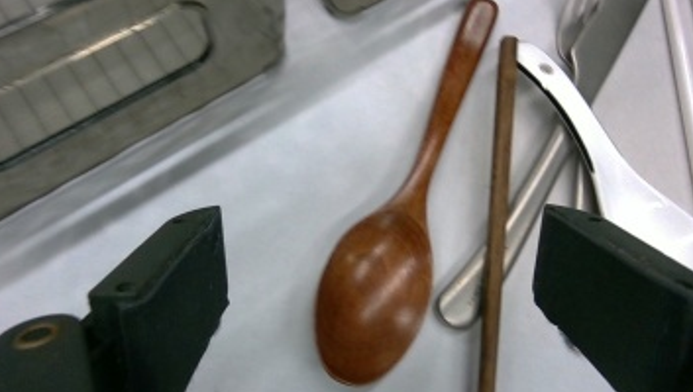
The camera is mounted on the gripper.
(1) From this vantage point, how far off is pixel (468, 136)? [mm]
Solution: roughly 193 mm
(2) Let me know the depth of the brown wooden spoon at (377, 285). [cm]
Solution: roughly 15.1 cm
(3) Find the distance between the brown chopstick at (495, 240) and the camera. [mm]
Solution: roughly 174 mm
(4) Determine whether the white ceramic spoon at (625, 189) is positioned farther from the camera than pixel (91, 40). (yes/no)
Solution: yes
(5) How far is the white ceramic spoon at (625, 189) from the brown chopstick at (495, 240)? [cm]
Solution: roughly 6.4 cm
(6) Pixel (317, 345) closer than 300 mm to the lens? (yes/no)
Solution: yes
